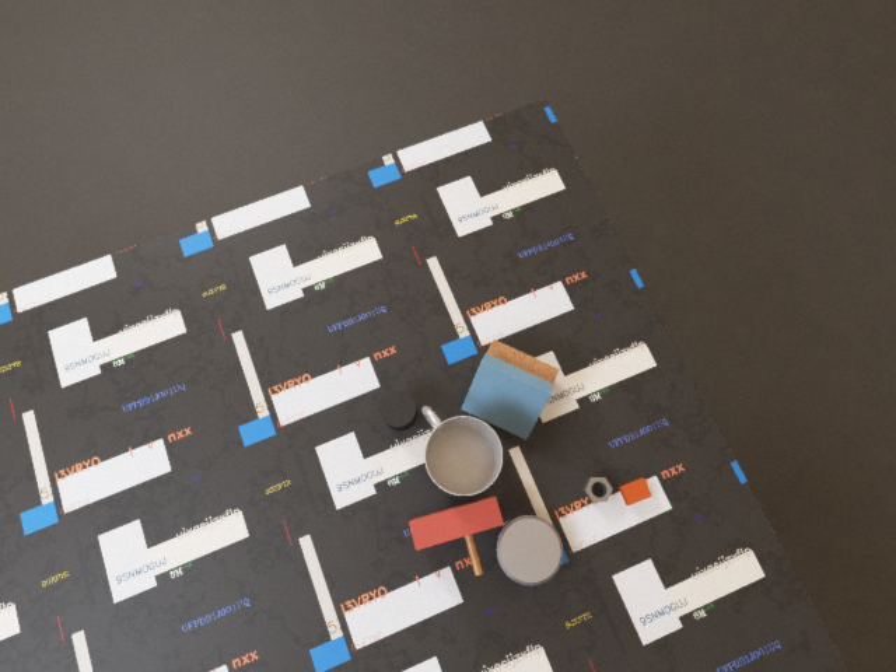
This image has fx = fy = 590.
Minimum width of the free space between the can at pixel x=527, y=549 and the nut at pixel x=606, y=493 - 6.3cm
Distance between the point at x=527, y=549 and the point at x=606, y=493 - 13.2cm
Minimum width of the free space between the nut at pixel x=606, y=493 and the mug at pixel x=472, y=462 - 12.2cm
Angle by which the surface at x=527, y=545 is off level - 0°
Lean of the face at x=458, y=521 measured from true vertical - 90°
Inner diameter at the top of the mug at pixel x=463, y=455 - 9.1cm
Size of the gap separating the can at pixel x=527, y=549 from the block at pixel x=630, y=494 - 10.4cm
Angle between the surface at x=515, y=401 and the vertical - 39°
